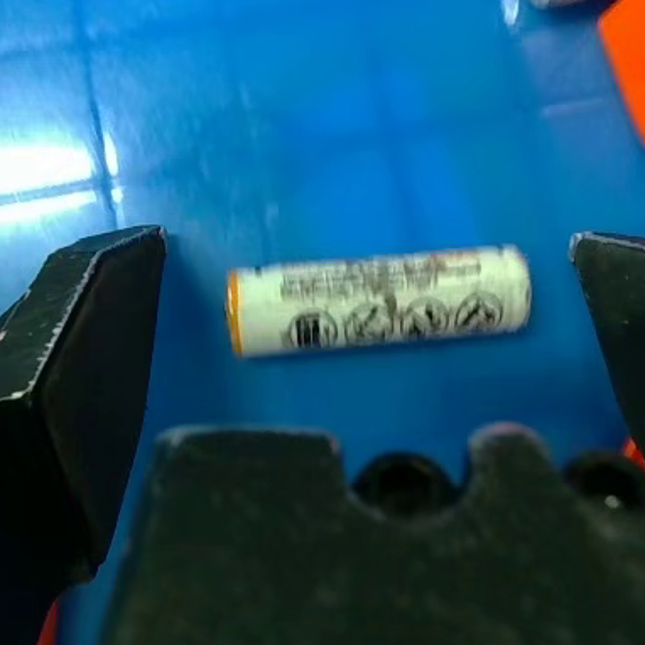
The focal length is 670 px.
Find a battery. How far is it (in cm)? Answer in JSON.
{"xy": [379, 303], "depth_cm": 9.5}
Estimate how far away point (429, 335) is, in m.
0.098
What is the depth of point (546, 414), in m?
0.106
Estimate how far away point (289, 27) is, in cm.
11.6
